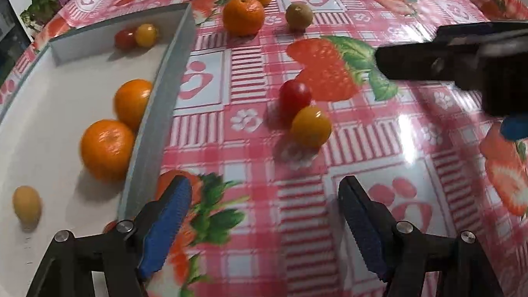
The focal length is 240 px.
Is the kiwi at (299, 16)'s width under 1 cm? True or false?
false

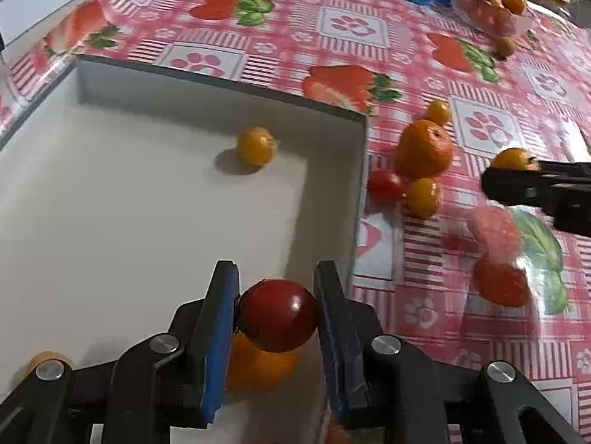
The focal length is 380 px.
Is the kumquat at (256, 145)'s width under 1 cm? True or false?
false

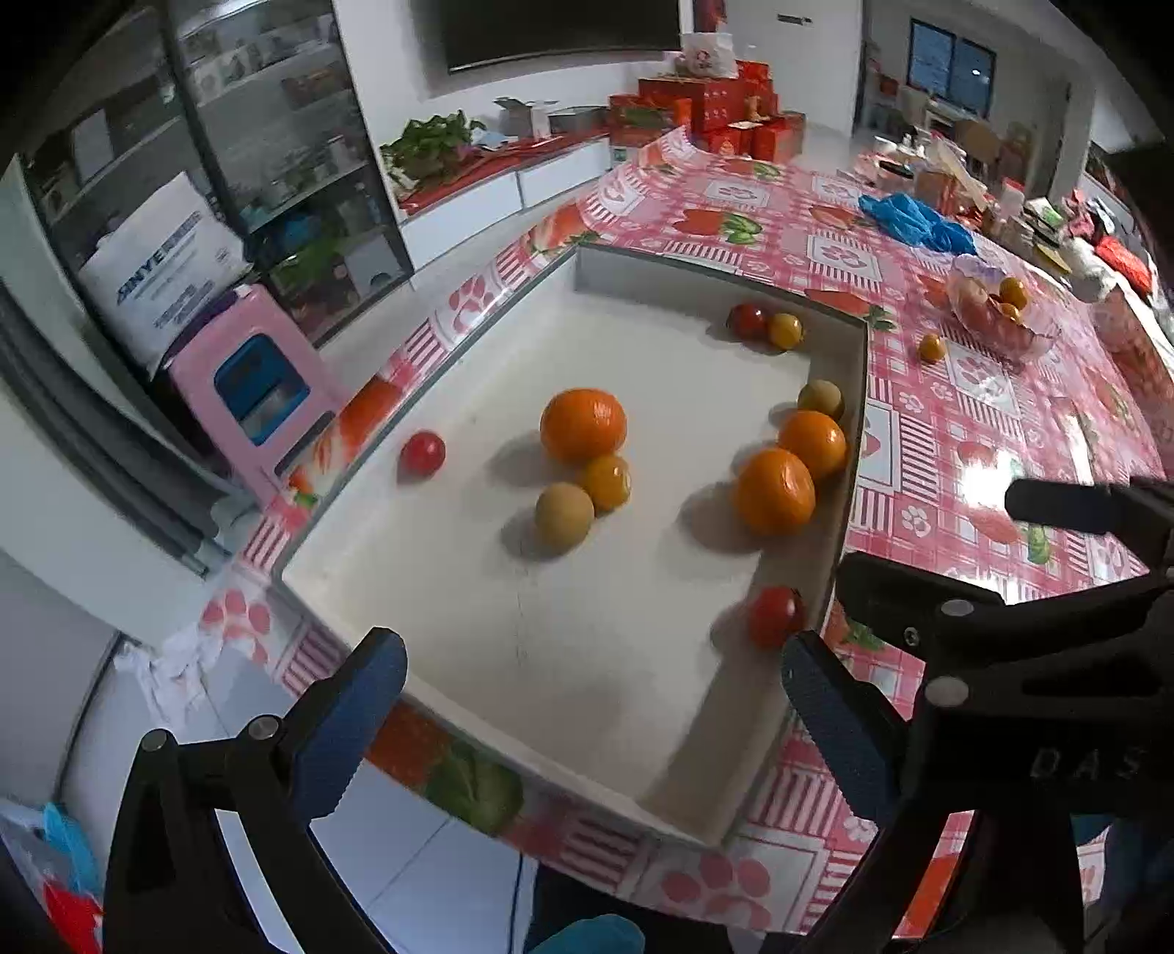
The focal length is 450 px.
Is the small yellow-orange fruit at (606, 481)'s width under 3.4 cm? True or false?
true

